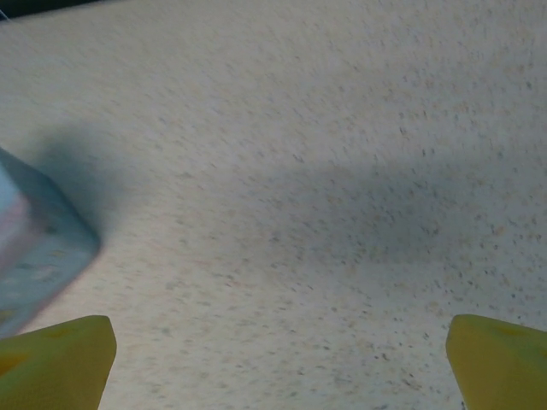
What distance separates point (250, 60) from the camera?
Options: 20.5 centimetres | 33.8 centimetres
33.8 centimetres

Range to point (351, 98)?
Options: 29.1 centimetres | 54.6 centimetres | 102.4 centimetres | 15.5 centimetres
29.1 centimetres

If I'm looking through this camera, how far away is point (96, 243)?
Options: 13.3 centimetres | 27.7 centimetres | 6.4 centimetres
27.7 centimetres

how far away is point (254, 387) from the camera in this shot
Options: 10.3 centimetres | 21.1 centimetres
21.1 centimetres

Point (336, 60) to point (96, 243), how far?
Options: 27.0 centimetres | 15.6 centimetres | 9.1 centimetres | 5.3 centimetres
27.0 centimetres

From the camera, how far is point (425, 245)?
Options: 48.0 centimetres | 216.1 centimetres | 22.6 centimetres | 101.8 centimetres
22.6 centimetres

